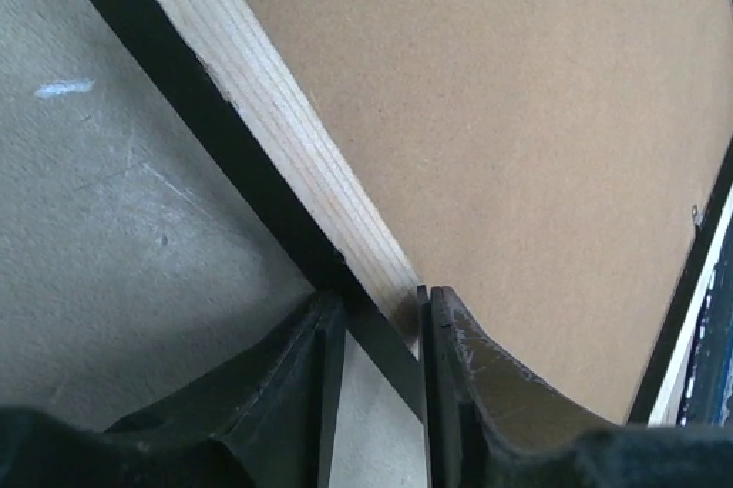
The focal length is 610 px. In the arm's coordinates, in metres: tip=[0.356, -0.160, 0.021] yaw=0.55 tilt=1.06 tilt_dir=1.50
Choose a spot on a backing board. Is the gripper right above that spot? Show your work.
Backing board: pixel (515, 66)
Where the gripper would land: (382, 302)
Offset right in the image ≈ 0.063 m
Offset up in the image ≈ 0.066 m
Image right, in the arm's axes = (cos(yaw), sin(yaw)) = (cos(0.55), sin(0.55)) = (0.853, 0.523)
Image up, in the arm's axes = (-sin(yaw), cos(yaw)) = (-0.523, 0.853)
Move = offset right × image right + offset up × image up = 0.063 × (0.853, 0.523) + 0.066 × (-0.523, 0.853) = (0.019, 0.089) m
Goal = tip + move = (0.356, -0.160) + (0.019, 0.089) = (0.375, -0.071) m
Length of the move = √(0.019² + 0.089²) = 0.091 m
Lined up (within 0.02 m)? 0.091 ≥ 0.02, so no
